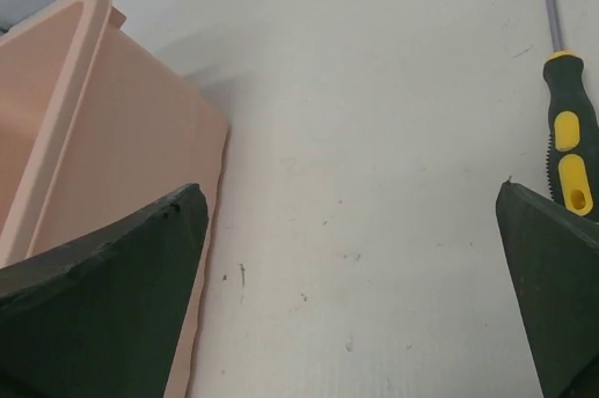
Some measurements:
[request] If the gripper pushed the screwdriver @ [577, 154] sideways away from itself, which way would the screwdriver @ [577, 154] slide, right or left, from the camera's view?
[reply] right
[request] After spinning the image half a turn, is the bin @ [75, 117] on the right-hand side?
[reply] yes
